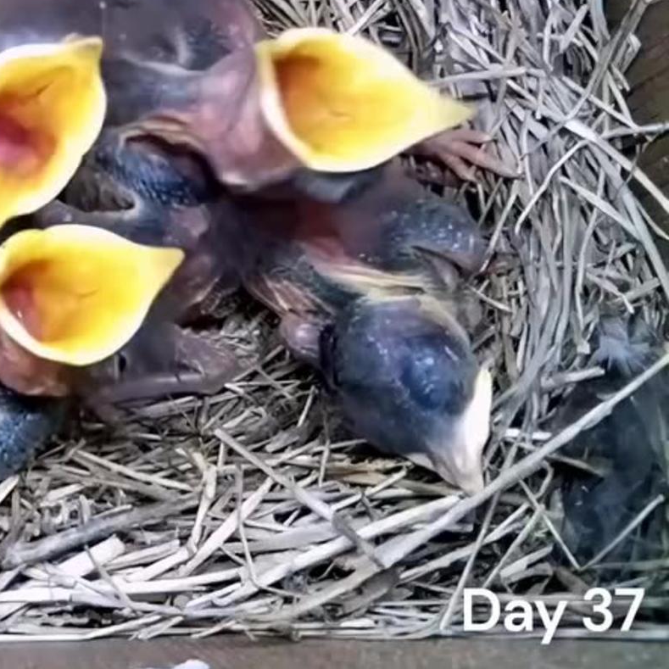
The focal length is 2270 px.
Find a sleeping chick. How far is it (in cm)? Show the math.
Pixel: (381, 314)
Endpoints: (309, 200), (479, 486)
Size in pixels = √((479 − 309)² + (486 − 200)²) = 333 px
True size ≈ 3.6 cm
Depth = focal length × true size / size in pixels = 2270 × 3.6 / 333 = 24.5 cm
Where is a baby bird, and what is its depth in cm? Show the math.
Pixel: (292, 113)
Endpoints: (110, 100), (482, 136)
Size in pixels = √((482 − 110)² + (136 − 100)²) = 374 px
True size ≈ 3.7 cm
Depth = focal length × true size / size in pixels = 2270 × 3.7 / 374 = 22.5 cm
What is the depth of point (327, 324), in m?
0.247
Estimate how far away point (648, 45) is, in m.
0.252
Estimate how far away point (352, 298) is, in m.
0.245
